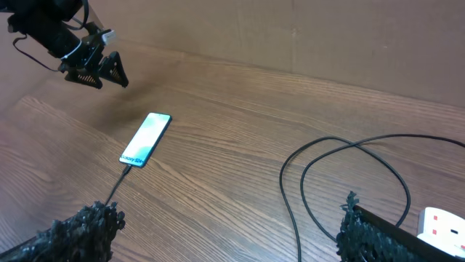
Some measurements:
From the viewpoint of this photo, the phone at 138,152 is 57 centimeters away.
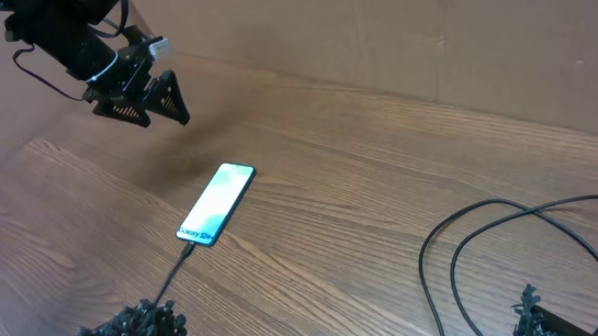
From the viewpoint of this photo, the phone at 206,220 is 57 centimeters away.
